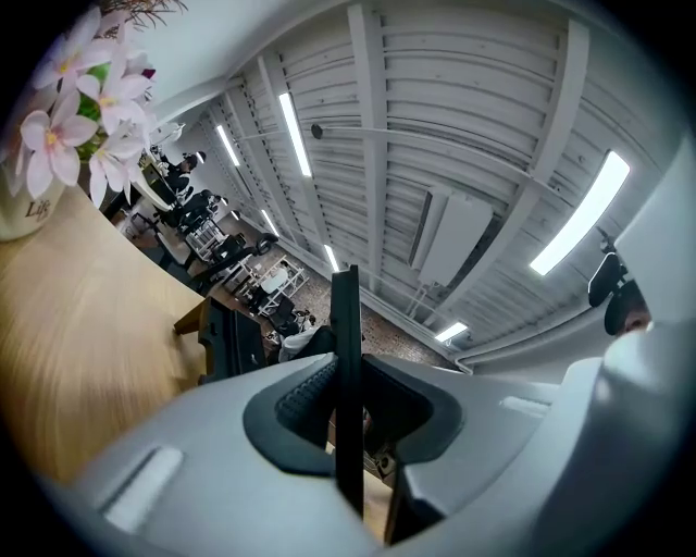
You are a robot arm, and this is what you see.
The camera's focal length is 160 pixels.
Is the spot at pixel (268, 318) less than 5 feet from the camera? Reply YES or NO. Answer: NO
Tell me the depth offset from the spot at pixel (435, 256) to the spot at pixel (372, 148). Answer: -1.8 feet
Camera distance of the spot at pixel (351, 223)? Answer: 11.7 feet
